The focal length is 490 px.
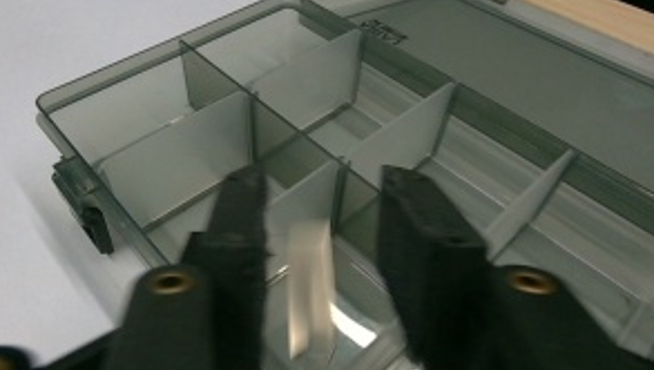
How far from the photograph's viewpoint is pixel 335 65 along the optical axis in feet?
0.692

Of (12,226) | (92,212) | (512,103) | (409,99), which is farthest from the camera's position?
(512,103)

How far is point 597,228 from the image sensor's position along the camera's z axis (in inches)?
7.22

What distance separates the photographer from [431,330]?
7.3 centimetres

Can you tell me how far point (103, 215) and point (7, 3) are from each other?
218mm

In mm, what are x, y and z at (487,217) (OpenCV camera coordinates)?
(63, 13, 200)

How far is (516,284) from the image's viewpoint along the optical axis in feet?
0.229

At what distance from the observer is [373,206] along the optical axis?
16.0cm

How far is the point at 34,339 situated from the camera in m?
0.153

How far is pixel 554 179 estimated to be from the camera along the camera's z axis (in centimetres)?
17.2

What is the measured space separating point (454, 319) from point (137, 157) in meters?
0.122

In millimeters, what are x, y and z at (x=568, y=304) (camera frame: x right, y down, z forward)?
(31, 16, 66)

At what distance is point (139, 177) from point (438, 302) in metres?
0.124

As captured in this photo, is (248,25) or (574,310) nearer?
(574,310)

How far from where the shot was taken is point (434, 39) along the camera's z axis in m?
0.275

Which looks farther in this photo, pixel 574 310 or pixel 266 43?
pixel 266 43

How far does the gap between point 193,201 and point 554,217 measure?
14.1 centimetres

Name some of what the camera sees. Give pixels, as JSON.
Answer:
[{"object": "pale divider", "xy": [306, 290]}]
